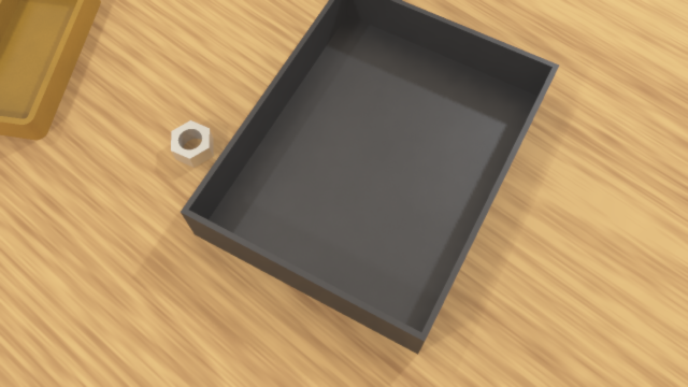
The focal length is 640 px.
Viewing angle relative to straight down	24°
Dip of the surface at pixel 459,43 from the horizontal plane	90°
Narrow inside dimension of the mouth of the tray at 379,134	11.6 cm
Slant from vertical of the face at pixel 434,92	90°
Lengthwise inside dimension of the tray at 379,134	14.9 cm
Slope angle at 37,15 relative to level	0°
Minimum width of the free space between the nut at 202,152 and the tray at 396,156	1.6 cm
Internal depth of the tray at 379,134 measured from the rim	2.6 cm
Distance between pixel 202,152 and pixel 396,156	9.8 cm
